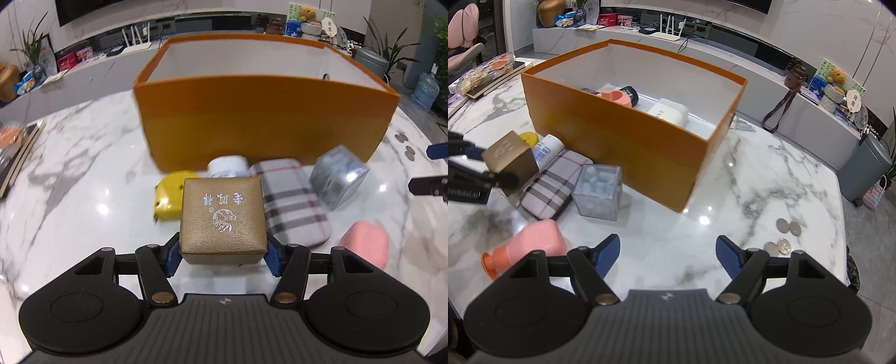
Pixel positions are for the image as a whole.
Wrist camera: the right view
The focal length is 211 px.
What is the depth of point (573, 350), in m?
0.03
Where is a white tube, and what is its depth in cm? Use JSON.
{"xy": [547, 148], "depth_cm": 25.1}
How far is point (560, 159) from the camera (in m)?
0.25
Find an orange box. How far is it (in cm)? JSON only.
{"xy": [627, 143], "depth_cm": 21.0}
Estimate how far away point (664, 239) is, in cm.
23.3
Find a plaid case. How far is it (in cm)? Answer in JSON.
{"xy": [554, 185], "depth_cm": 22.4}
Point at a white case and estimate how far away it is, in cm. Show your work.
Position in the image: (671, 112)
Edge pixels: (654, 104), (688, 118)
Size in the image = √((688 − 654)² + (118 − 104)²) = 37 px
Actual size ≈ 6.3 cm
Depth = focal length × actual size ÷ size in the image = 211 × 6.3 ÷ 37 = 35.9 cm
